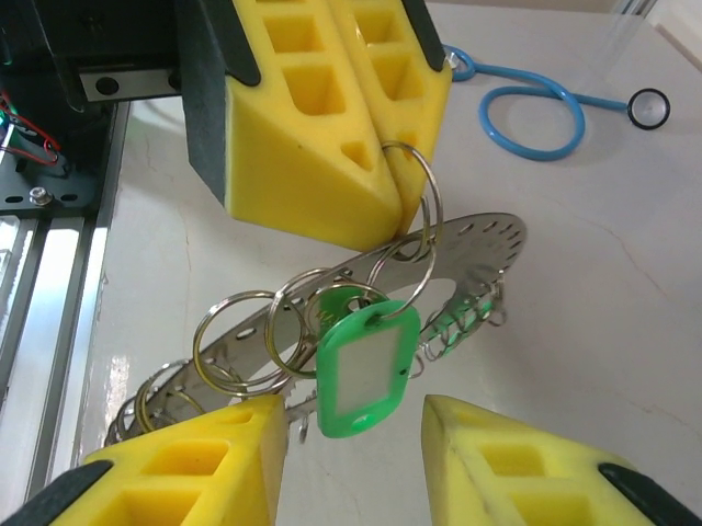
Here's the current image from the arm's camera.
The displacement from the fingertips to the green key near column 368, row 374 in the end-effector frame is 0.1 inches right, 0.1 inches up and 0.4 inches forward.
